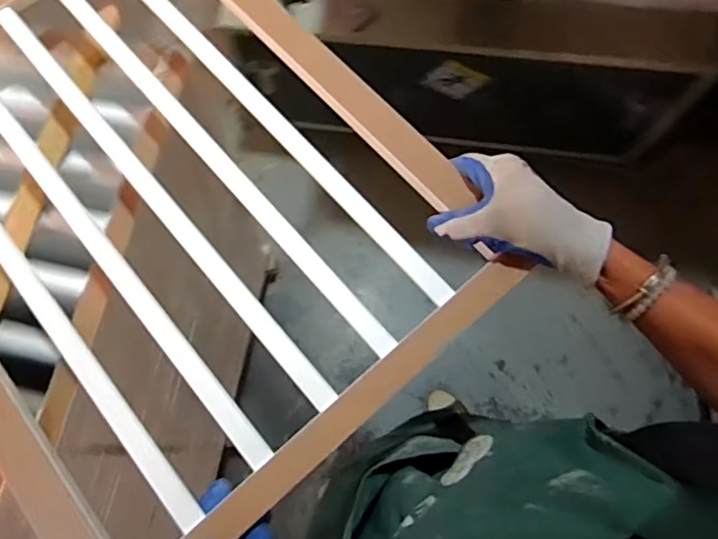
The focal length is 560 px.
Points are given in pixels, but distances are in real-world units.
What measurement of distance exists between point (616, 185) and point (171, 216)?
4.461 feet

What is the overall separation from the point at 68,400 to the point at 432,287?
38.0 cm

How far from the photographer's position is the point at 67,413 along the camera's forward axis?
549 millimetres

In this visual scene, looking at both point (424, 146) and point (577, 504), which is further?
point (424, 146)

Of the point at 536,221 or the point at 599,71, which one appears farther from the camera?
the point at 599,71

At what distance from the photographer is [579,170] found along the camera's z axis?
1.590m

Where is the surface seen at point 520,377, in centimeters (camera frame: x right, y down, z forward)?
(41.5, 28.0, 156.8)

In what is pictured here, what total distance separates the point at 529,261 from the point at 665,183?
115.2 cm

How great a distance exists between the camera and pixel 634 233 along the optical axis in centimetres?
160.0

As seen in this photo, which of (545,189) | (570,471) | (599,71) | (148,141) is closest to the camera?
(570,471)

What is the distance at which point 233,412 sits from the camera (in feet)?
1.522

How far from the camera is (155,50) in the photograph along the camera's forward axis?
2.148 ft

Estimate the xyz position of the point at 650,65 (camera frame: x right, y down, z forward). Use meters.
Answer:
(0.613, -0.439, 1.258)

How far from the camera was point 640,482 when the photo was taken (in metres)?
0.287

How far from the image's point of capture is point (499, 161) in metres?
0.505

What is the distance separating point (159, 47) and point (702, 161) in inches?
49.75

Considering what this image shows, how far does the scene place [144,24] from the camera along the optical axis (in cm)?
66.8

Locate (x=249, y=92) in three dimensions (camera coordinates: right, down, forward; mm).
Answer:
(-114, -182, 558)

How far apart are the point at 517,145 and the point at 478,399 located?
699mm

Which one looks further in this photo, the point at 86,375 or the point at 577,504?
the point at 86,375

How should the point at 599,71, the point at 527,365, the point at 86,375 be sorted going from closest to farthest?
the point at 86,375 < the point at 599,71 < the point at 527,365

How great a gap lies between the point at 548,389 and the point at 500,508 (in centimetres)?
130.9

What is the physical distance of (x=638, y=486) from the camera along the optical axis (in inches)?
11.25
